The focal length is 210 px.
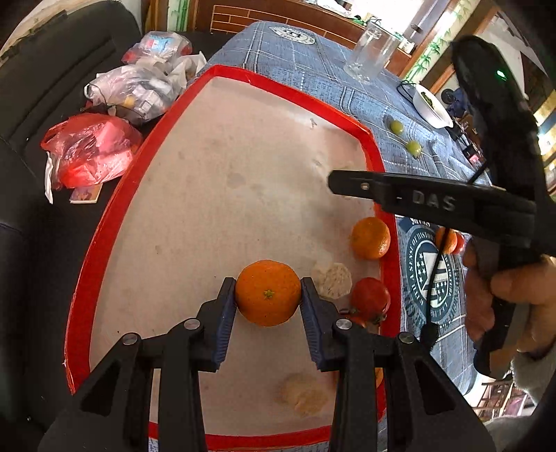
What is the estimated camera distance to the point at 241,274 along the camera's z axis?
110 millimetres

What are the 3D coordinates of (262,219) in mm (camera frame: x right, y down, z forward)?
(-4, -6, 152)

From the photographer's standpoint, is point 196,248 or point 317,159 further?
point 317,159

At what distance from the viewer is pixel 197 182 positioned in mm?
145

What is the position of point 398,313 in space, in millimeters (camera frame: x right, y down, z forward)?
(98, 64, 130)

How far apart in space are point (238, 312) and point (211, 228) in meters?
0.06

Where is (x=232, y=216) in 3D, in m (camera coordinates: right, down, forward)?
(-0.023, -0.008, 0.145)

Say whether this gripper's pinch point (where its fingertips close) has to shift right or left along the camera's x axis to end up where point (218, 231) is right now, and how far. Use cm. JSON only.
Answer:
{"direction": "left", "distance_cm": 3.2}

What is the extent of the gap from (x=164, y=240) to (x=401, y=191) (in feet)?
0.44

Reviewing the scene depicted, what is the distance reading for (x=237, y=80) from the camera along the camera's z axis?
0.615 feet

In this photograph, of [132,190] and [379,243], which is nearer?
[132,190]

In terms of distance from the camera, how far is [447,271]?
208 mm

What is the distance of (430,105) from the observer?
0.37m

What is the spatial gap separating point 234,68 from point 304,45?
1.105 feet

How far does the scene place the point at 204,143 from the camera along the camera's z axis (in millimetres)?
159

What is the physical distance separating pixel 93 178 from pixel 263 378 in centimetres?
56.6

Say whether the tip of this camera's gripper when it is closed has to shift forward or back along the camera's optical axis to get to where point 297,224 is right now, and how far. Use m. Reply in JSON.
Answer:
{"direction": "forward", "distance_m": 0.030}

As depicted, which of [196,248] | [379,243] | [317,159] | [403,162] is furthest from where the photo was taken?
[403,162]

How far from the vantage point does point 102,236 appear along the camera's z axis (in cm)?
9.0

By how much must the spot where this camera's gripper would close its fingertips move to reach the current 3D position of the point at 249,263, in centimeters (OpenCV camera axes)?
(-1.1, -1.2, 0.6)

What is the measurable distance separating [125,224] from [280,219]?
10.9 centimetres

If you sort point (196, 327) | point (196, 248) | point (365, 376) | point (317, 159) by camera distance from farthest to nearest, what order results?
point (317, 159) > point (196, 248) > point (196, 327) > point (365, 376)

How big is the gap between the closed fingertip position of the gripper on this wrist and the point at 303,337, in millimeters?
45

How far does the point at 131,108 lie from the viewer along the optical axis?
1.542ft

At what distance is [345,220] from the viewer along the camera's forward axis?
0.587ft

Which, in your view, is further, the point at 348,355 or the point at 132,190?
the point at 132,190

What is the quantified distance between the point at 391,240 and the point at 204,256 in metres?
0.15
